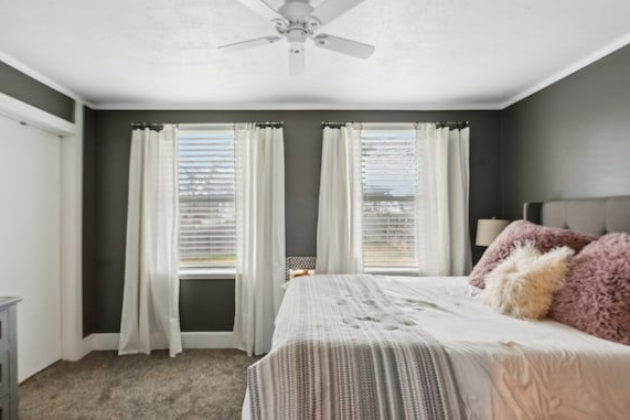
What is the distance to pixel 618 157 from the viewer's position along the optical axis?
2.16 metres

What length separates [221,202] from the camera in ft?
10.5

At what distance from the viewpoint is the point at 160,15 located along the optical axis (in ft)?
5.64

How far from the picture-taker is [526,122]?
296 centimetres

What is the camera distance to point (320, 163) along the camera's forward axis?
10.6 feet

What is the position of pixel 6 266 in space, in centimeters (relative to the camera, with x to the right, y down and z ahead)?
(-240, 44, 231)

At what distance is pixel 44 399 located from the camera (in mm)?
2190

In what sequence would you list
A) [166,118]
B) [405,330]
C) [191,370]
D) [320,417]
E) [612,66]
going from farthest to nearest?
[166,118]
[191,370]
[612,66]
[405,330]
[320,417]

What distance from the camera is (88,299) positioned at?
9.84 ft

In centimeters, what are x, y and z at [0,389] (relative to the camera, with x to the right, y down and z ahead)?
(-171, 98, 161)

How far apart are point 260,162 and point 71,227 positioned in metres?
1.87

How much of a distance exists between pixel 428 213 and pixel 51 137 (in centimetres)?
364

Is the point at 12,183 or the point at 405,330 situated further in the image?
the point at 12,183

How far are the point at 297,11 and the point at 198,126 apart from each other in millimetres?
1944

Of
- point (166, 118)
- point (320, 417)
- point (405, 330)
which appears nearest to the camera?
point (320, 417)

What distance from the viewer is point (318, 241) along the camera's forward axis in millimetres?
3104

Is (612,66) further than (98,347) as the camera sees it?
No

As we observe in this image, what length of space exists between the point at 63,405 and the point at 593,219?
12.6 ft

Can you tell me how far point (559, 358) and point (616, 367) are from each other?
7.7 inches

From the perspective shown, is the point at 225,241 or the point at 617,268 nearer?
the point at 617,268

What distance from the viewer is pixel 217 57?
7.23ft

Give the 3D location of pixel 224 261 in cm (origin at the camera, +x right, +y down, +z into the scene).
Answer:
(-95, 54, 319)

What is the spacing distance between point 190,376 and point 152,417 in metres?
0.52
